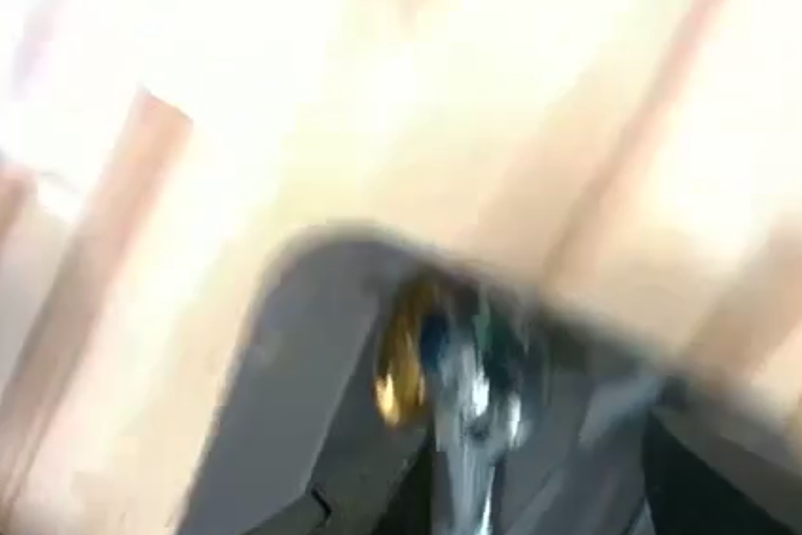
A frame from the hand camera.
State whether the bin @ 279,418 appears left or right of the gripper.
Left

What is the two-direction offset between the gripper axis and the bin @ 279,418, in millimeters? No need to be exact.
91 millimetres to the left; 61 millimetres down

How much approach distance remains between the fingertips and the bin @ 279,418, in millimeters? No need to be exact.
Around 119 millimetres

